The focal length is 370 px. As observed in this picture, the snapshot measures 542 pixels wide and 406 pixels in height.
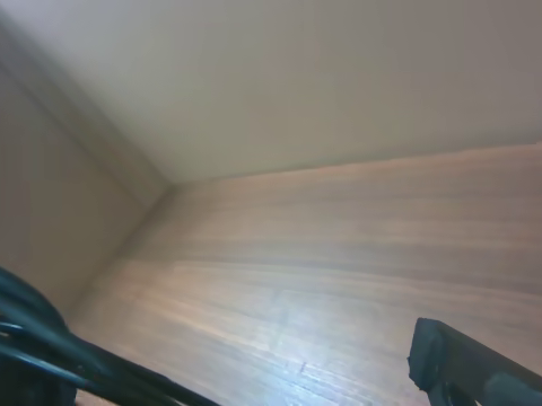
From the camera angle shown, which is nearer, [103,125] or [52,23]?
[52,23]

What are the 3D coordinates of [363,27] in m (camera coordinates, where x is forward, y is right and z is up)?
(0.508, 0.125, 0.240)

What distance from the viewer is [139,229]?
1033 mm

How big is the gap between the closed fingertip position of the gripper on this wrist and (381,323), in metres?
0.39

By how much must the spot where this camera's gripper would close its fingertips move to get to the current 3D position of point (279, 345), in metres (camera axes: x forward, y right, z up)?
(0.400, 0.018, -0.157)

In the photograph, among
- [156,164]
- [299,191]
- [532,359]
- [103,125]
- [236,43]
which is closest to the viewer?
[532,359]

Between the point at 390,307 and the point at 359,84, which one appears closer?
the point at 390,307

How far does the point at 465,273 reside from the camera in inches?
16.99

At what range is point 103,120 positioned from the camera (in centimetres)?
98.1

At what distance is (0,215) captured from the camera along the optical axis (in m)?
0.83

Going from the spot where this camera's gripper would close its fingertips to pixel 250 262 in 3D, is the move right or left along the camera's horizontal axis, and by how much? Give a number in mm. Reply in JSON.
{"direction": "left", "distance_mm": 31}

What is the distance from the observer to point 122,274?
0.89 metres

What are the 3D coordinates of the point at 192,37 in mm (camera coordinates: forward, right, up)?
(649, -142, 299)

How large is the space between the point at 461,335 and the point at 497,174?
501mm

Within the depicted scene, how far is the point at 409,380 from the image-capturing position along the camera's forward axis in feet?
1.25

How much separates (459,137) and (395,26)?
196 mm

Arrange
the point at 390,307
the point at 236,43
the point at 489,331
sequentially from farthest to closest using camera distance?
the point at 236,43 > the point at 390,307 > the point at 489,331

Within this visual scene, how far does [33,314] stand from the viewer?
0.262 ft

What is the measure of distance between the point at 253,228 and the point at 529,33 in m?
0.50

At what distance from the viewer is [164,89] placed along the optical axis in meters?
0.79

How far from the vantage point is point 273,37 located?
57.8 cm

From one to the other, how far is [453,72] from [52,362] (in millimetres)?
556

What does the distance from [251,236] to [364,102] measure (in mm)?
314

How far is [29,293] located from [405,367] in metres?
0.40

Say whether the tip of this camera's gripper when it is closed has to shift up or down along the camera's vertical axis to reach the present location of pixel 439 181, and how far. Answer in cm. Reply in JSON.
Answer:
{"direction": "up", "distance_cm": 6.7}

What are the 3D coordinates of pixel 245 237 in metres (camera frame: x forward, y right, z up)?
(0.718, -0.051, -0.067)

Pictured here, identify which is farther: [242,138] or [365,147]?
[242,138]
